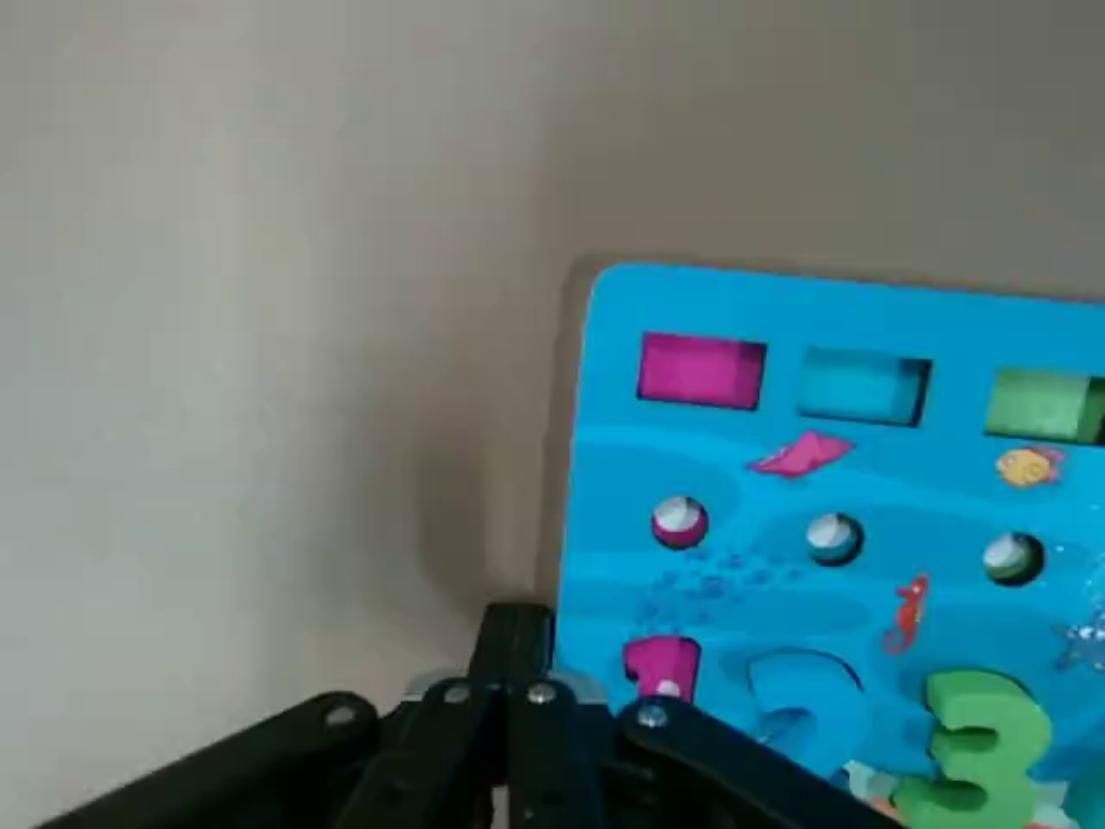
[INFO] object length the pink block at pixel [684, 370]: 2.5 cm
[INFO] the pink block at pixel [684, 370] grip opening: 1.3 cm
